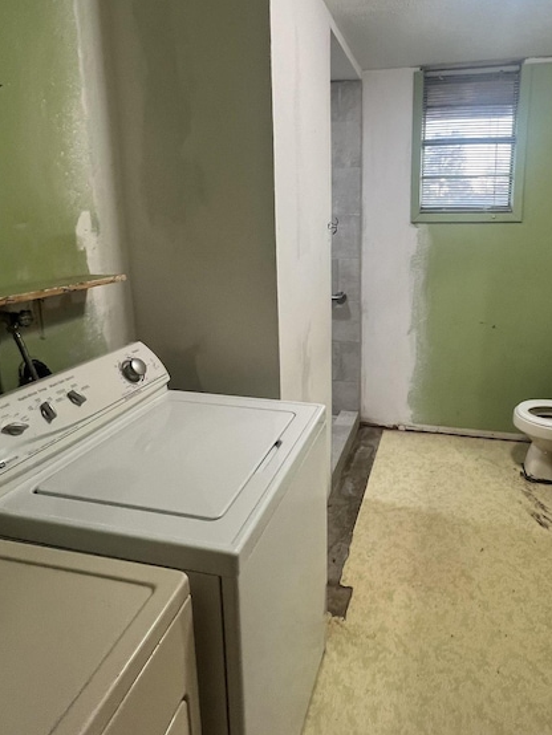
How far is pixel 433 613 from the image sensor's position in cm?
182

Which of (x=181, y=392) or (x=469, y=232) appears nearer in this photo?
(x=181, y=392)

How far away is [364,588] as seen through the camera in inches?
77.0

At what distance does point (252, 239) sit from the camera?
152 cm

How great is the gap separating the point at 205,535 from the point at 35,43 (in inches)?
54.5

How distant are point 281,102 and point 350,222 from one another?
4.91 ft

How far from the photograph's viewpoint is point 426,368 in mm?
2996

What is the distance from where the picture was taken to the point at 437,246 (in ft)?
8.90

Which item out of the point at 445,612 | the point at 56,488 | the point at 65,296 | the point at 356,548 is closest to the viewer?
the point at 56,488

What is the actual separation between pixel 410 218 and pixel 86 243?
1932mm

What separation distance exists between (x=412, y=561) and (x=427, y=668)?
47 cm

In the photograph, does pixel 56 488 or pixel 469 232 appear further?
pixel 469 232

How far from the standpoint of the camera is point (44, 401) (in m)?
1.21

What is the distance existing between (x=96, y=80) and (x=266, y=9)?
0.60 m

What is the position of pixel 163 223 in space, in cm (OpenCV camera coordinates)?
(-38, -52, 163)

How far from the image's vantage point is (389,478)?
2675 millimetres

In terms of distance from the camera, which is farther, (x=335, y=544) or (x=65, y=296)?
(x=335, y=544)

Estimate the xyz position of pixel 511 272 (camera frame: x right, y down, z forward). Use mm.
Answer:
(1448, -584, 2611)

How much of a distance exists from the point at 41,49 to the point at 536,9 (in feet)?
6.38

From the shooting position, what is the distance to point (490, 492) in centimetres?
247

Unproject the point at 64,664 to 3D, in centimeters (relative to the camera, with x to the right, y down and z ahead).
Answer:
(-28, 40, 74)

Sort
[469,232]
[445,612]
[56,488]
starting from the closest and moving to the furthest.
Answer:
1. [56,488]
2. [445,612]
3. [469,232]

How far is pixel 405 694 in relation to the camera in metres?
1.57
